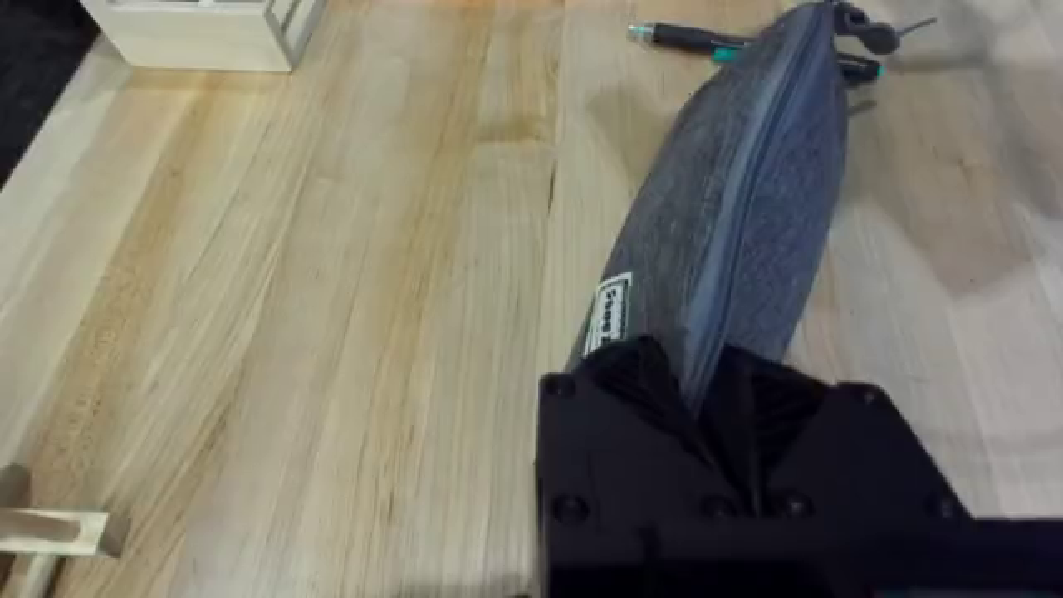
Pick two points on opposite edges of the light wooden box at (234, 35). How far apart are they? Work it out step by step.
Real size: about 11.8 cm
Endpoints: (107, 35), (309, 35)
Size in pixels = 309 - 107 = 202 px
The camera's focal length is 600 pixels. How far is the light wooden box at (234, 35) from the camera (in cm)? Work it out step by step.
Depth = focal length * real size / size in pixels = 600 * 11.8 / 202 = 35.0 cm
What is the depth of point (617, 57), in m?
0.36
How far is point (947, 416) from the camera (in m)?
0.25
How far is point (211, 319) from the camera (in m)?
0.29
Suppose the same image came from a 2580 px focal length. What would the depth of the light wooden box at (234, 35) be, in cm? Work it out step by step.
Depth = focal length * real size / size in pixels = 2580 * 11.8 / 202 = 150.7 cm
